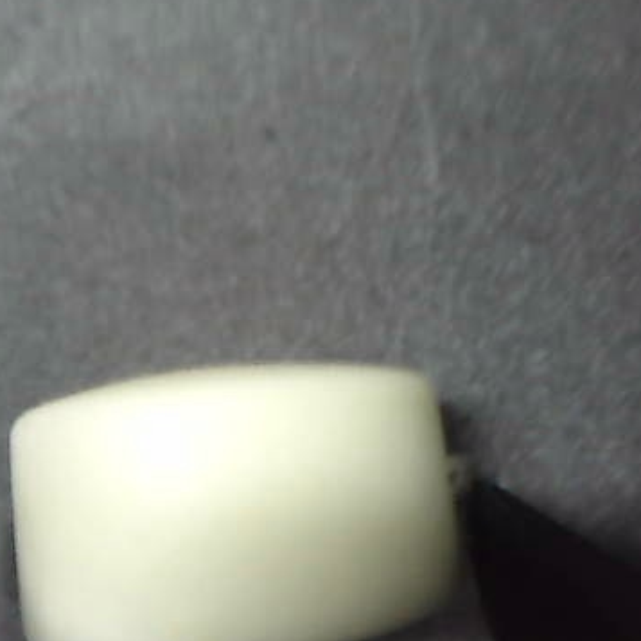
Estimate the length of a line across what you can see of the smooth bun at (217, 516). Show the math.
True size ≈ 6.0 cm
Edges: (15, 533), (457, 496)
Size in the image = sqrt((457 - 15)^2 + (533 - 496)^2) = 444 px
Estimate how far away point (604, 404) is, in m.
0.132
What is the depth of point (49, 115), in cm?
14.6
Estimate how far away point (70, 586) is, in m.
0.099
